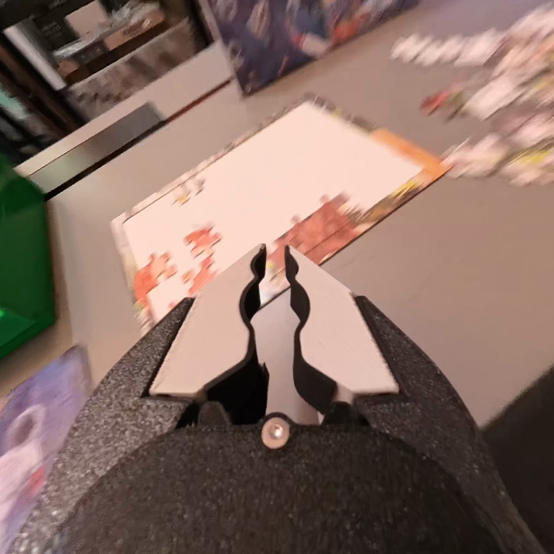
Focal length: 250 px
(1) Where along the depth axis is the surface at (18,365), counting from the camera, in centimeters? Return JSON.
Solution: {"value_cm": 23.8}
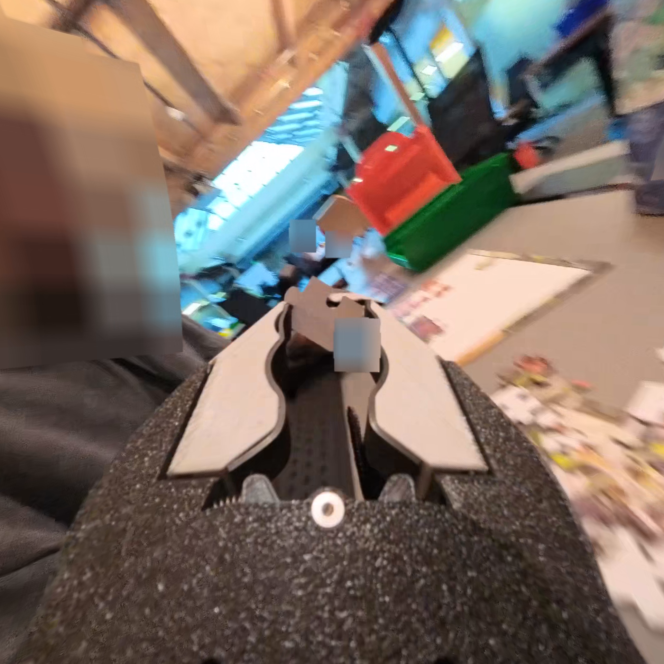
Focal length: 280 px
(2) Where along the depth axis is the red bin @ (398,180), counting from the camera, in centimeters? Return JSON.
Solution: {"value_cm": 86.2}
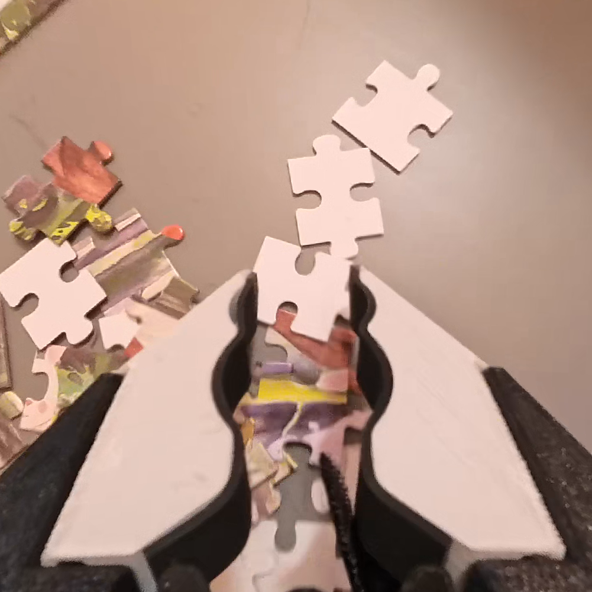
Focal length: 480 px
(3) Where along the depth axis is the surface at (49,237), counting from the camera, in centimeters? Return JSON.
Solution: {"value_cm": 18.4}
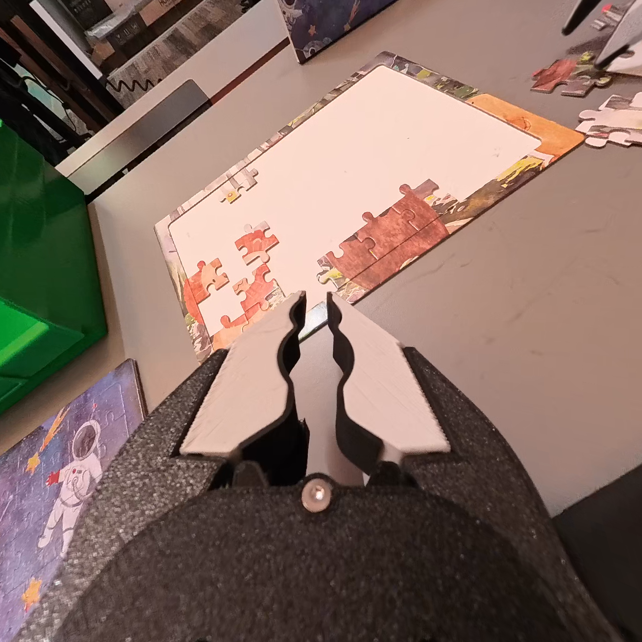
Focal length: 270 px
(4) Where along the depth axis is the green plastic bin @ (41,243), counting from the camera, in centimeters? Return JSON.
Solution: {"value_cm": 24.2}
